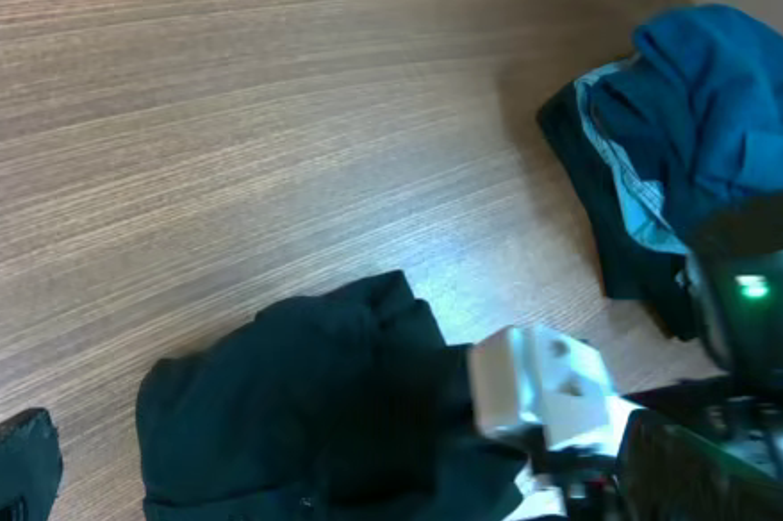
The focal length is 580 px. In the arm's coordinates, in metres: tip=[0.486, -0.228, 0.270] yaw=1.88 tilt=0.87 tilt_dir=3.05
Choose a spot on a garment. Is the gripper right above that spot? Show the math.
Garment: at (291, 393)
Spot straight below the gripper: (146, 427)
Error right in the image ≈ 0.077 m
Error up in the image ≈ 0.021 m
Image right, in the arm's axes = (cos(yaw), sin(yaw)) = (cos(1.88), sin(1.88)) = (-0.304, 0.953)
Image up, in the arm's axes = (-sin(yaw), cos(yaw)) = (-0.953, -0.304)
Move = error right * image right + error up * image up = 0.077 * (-0.304, 0.953) + 0.021 * (-0.953, -0.304) = (-0.043, 0.067) m
Goal = tip + move = (0.486, -0.228) + (-0.043, 0.067) = (0.443, -0.161) m
Distance to move = sqrt((-0.043)^2 + 0.067^2) = 0.080 m
Lined up (within 0.02 m)? 0.080 >= 0.02, so no
